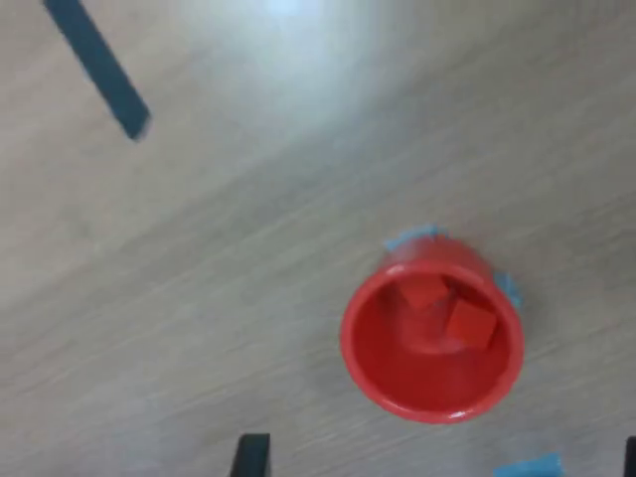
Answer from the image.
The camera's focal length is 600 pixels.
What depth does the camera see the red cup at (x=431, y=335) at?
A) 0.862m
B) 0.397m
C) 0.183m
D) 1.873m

B

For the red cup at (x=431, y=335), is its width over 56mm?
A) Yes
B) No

A

